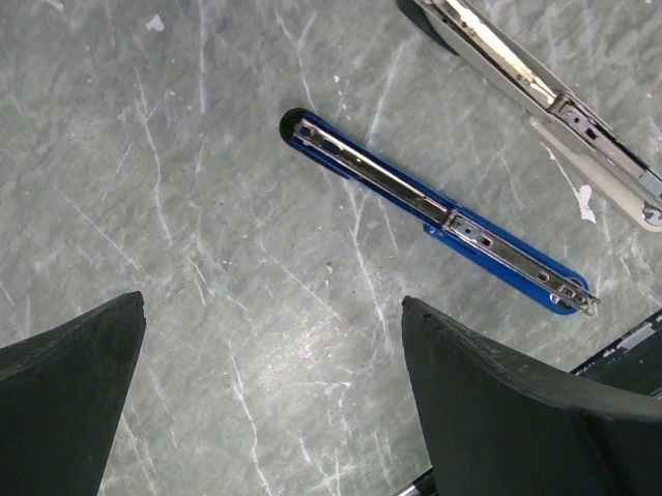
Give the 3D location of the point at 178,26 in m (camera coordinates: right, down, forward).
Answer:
(-0.110, -0.160, 0.312)

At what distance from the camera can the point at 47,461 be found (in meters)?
0.085

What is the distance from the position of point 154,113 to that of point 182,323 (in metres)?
0.167

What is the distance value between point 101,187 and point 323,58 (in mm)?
194

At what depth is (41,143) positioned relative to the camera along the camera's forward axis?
315 mm

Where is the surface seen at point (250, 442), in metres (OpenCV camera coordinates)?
(-0.072, 0.172, 0.388)

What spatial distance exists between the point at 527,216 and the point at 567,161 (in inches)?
2.01

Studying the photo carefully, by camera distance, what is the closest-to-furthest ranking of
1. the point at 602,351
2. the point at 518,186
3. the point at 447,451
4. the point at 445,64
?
the point at 447,451 < the point at 445,64 < the point at 518,186 < the point at 602,351

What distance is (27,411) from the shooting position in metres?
0.078

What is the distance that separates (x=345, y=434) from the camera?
398mm

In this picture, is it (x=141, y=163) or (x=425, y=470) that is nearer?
(x=141, y=163)

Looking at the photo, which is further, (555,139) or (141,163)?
(555,139)

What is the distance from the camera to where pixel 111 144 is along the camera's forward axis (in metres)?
0.322

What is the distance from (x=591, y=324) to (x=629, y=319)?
34mm

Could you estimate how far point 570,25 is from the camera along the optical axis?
0.350 meters

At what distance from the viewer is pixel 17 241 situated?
327 millimetres

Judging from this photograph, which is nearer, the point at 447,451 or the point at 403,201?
the point at 447,451

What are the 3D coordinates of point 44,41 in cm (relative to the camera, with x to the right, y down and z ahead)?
(-20.6, -14.8, 30.2)

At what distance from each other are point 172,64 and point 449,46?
202mm

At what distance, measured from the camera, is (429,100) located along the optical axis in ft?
1.139

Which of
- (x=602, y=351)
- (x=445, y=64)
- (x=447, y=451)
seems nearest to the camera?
(x=447, y=451)

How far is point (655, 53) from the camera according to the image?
1.189 ft

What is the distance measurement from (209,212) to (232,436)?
7.80 inches
